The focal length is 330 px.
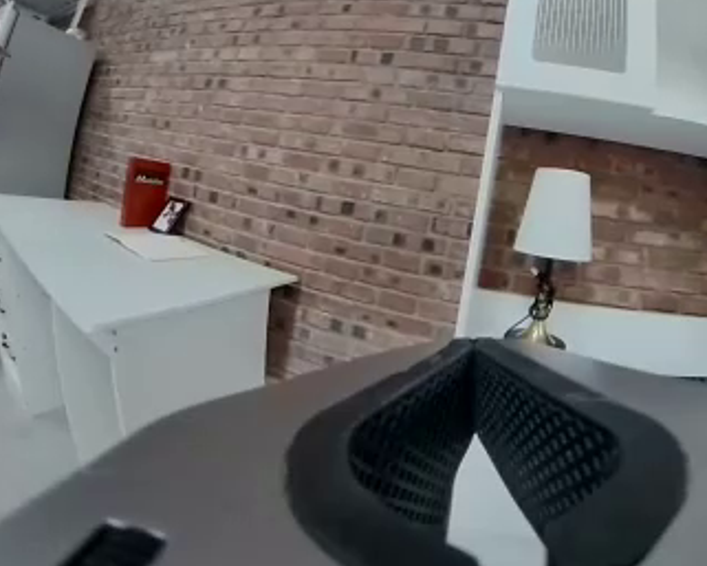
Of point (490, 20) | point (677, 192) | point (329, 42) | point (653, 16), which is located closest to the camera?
point (653, 16)

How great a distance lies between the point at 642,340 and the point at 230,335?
1026mm

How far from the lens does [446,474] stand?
0.105 m

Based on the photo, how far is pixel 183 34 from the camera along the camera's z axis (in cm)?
121.0

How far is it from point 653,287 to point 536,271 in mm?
410

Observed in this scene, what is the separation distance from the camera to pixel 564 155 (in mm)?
695

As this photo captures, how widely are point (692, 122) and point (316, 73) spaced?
105.2cm

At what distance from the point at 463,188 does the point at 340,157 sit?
0.386 meters

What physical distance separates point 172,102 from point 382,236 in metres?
1.077

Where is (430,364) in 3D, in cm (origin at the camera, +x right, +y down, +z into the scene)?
(2.2, 2.5, 10.0)

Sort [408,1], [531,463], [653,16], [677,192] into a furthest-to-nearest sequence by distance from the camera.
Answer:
[408,1]
[677,192]
[653,16]
[531,463]

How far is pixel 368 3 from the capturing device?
0.841 m

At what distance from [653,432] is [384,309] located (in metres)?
0.954

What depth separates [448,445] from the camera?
0.344 feet

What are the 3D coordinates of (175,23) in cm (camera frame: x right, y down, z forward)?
(-90.9, -106.9, 123.2)

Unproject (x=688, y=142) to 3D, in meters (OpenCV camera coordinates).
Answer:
(0.712, -0.265, 0.433)

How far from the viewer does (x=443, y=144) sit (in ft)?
2.730

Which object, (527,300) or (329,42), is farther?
(329,42)

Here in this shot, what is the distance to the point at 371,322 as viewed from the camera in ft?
3.379

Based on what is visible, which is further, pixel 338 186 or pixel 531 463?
pixel 338 186

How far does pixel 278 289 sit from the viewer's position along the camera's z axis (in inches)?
45.17

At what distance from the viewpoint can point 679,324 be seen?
1.950ft

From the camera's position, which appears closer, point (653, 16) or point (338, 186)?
point (653, 16)
